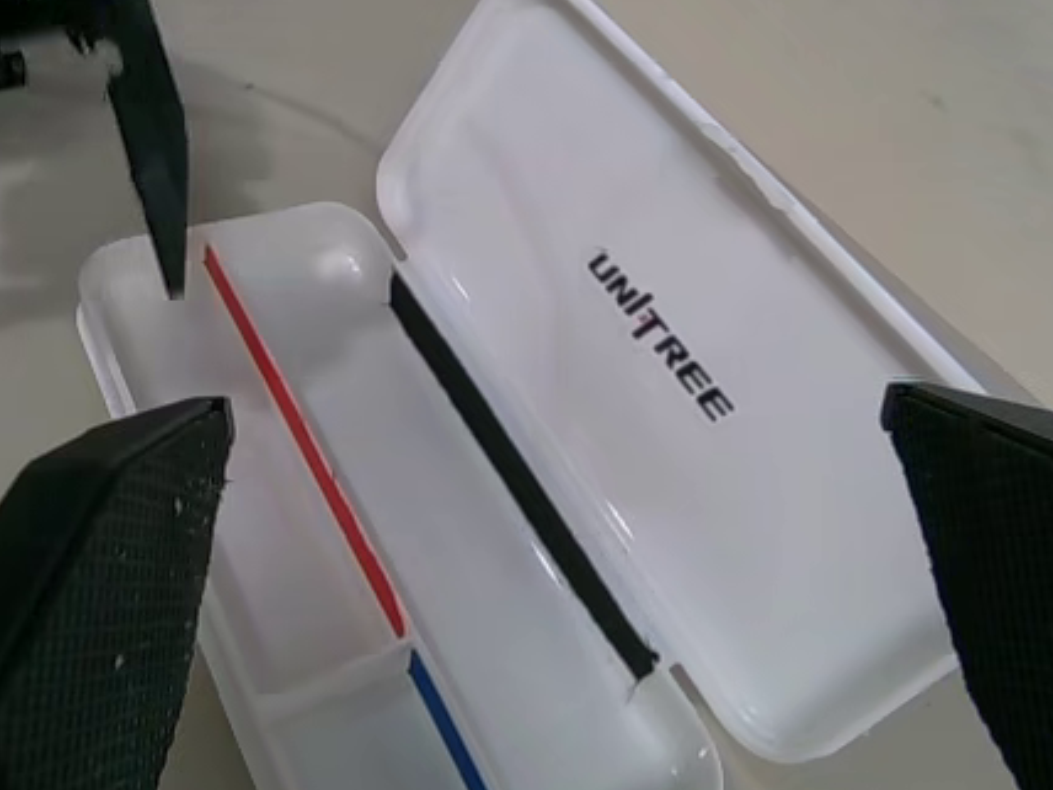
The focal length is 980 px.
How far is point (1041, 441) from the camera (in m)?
0.077
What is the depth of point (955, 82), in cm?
46.4
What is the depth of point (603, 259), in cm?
25.0
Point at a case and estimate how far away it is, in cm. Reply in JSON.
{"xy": [562, 451], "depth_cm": 25.6}
